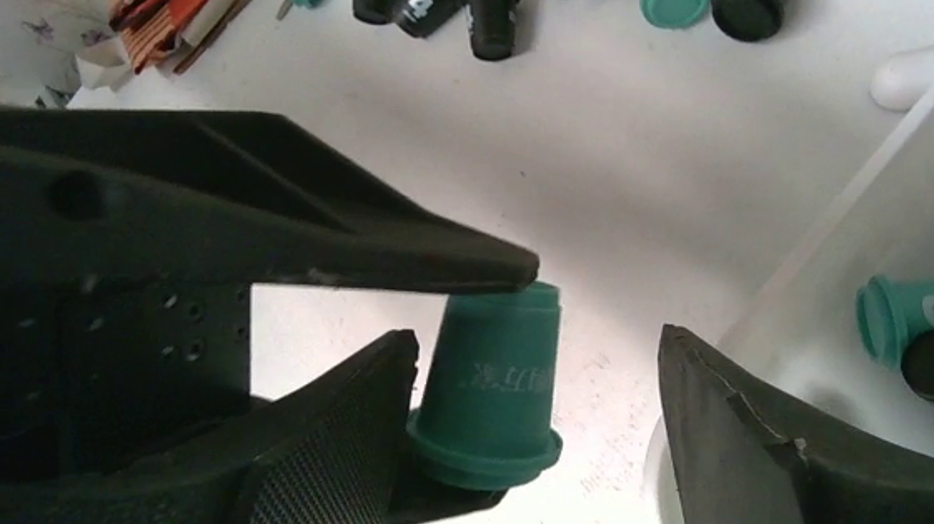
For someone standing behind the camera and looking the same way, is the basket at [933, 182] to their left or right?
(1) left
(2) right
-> (2) right
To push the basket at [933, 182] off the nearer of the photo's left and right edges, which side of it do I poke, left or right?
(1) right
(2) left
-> (2) left
